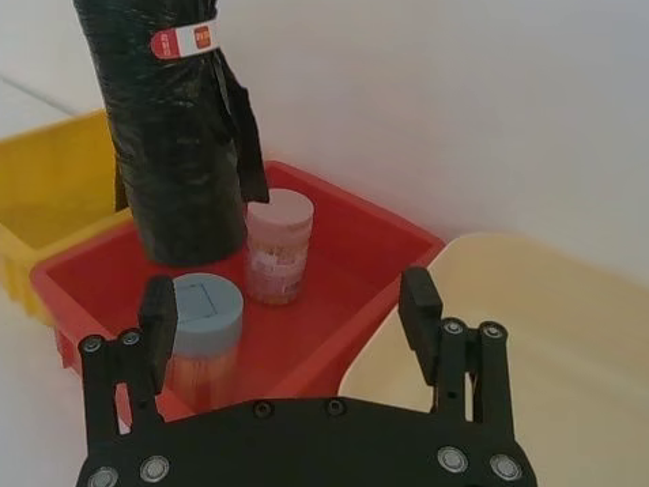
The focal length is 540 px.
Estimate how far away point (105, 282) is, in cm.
37.3
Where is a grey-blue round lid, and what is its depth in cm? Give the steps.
Pixel: (207, 298)
Edge pixels: (208, 274), (208, 357)
Apparent span = 357 - 274 = 83 px
Actual span ≈ 4.9 cm
Depth = focal length × actual span / apparent span = 540 × 4.9 / 83 = 31.9 cm
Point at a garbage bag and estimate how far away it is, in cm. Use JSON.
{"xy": [184, 128], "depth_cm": 19.6}
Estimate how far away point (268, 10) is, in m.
0.473
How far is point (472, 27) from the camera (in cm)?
37.4
